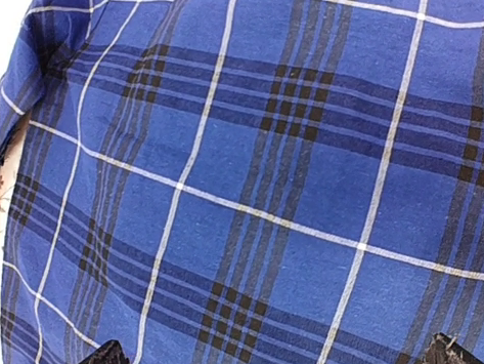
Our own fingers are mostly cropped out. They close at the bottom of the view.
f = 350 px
[request] how much to nudge the hand left or right for the plaid cloth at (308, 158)
[reply] Just about 1.9 cm right.
[request] In the direction the gripper is pointing, how far off is the plaid cloth?
[reply] 10.6 cm forward.
